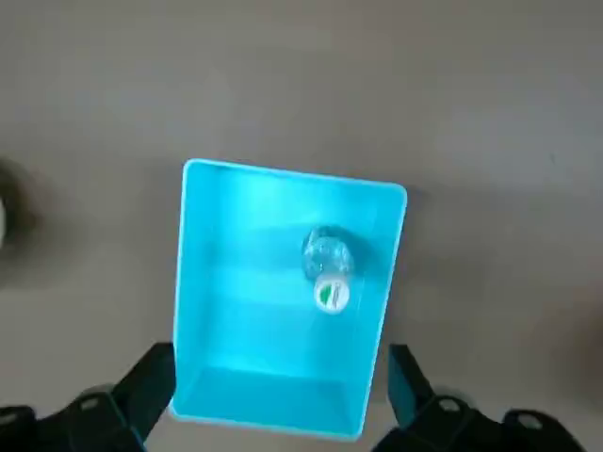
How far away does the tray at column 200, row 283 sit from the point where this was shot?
48.3 centimetres

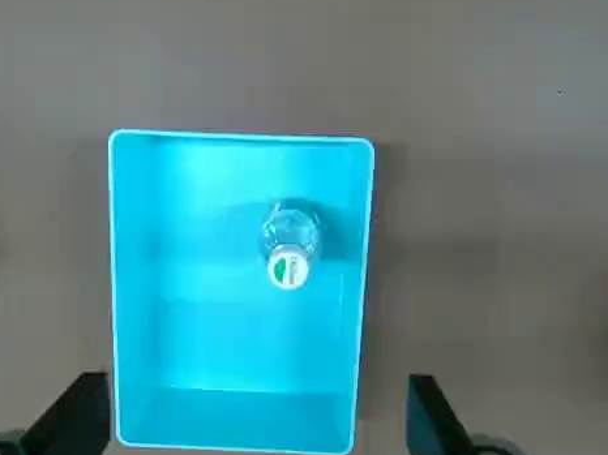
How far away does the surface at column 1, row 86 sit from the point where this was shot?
53.6 centimetres

